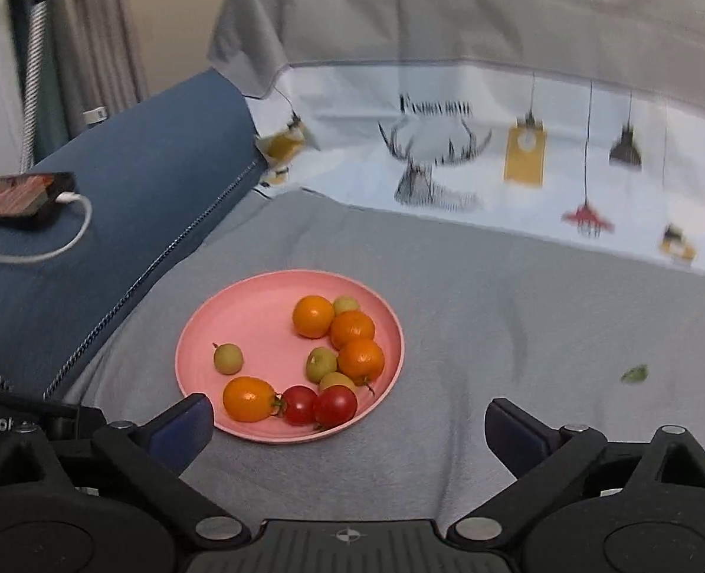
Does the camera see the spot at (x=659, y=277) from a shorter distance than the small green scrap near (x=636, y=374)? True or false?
false
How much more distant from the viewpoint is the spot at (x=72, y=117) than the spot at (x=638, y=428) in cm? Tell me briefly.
45.2 cm farther.
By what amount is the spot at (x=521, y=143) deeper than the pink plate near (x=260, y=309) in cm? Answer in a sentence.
The spot at (x=521, y=143) is farther by 19.1 cm.
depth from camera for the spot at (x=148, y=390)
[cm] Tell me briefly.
About 35.6 cm from the camera.
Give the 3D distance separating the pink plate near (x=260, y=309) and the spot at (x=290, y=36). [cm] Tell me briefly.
~47.3 cm
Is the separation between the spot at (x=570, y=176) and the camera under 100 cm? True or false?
true
